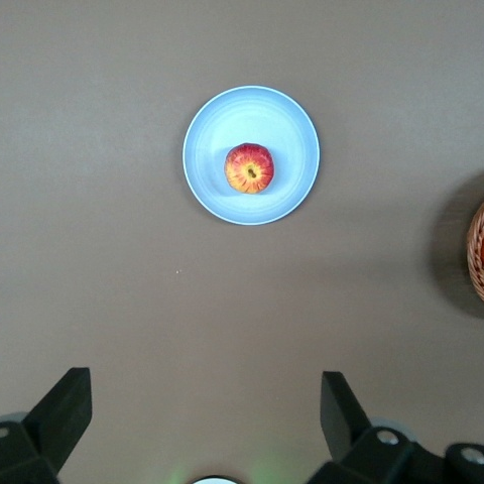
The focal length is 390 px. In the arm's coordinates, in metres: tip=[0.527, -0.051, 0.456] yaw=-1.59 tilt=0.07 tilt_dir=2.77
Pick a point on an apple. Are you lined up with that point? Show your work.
Apple: at (249, 168)
Spot straight below the gripper: (232, 239)
Error right in the image ~ 0.028 m
Error up in the image ~ 0.107 m
Image right, in the arm's axes = (cos(yaw), sin(yaw)) = (cos(-1.59), sin(-1.59)) = (-0.019, -1.000)
Image up, in the arm's axes = (-sin(yaw), cos(yaw)) = (1.000, -0.019)
Move = error right * image right + error up * image up = 0.028 * (-0.019, -1.000) + 0.107 * (1.000, -0.019) = (0.106, -0.030) m
Target = tip + move = (0.527, -0.051) + (0.106, -0.030) = (0.633, -0.081) m
Length of the move = sqrt(0.106**2 + (-0.030)**2) = 0.110 m
Lined up (within 0.02 m)? 0.110 >= 0.02, so no
